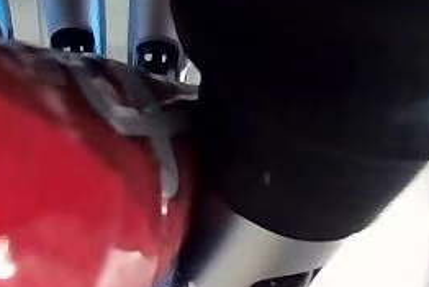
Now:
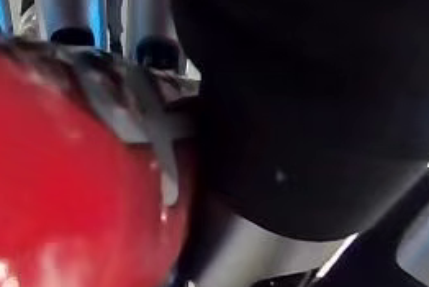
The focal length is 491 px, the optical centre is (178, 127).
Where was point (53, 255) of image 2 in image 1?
moved
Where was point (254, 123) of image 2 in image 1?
on the gripper
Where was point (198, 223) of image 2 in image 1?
on the gripper
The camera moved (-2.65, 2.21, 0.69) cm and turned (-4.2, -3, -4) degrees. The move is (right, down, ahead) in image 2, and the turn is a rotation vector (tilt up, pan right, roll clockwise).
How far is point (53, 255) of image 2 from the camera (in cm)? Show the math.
In image 1: it moved, so can't triangulate
Depth by eye ≈ 6.6 cm
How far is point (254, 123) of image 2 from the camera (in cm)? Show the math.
In image 1: it moves with the camera, so can't triangulate
Depth by eye ≈ 7.6 cm
